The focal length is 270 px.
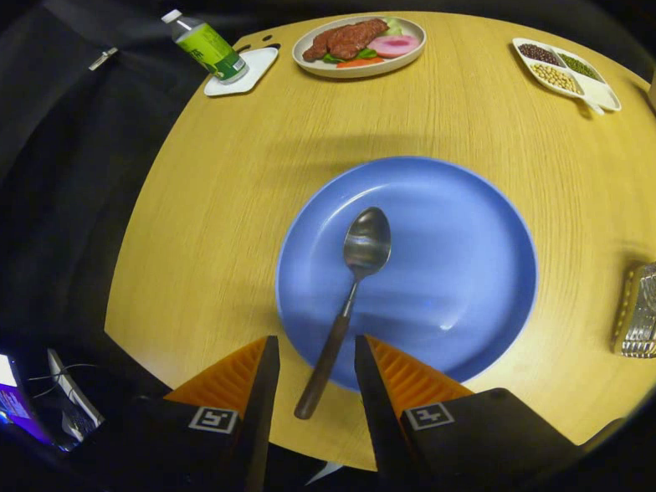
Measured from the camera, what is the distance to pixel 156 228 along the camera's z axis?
0.36 m

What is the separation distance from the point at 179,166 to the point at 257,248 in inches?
9.77

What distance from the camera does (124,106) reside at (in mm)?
597

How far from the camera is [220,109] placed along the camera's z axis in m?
0.39

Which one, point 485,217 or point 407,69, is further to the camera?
point 407,69

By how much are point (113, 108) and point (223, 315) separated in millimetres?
877

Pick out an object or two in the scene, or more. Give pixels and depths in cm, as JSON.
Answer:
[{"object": "blue plate", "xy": [468, 259], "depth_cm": 20.1}, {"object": "food dish", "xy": [357, 46], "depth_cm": 29.3}, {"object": "wooden table", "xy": [211, 200], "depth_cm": 33.1}, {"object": "bottle", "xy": [206, 48], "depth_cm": 30.8}]

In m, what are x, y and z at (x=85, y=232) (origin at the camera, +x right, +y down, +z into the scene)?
(-0.745, -0.039, 0.601)

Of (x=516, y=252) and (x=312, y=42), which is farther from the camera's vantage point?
(x=312, y=42)

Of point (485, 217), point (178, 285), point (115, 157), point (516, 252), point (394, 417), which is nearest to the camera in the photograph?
point (394, 417)

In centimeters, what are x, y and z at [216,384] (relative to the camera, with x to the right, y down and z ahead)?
(-4.5, 6.6, 9.2)

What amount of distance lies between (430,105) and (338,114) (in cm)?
11.2

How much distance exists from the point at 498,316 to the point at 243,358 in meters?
0.18

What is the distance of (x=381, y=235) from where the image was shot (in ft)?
0.74

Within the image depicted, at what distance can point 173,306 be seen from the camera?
311 millimetres

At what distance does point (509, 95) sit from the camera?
224 millimetres

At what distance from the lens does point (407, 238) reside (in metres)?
0.22

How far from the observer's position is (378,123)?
0.27m
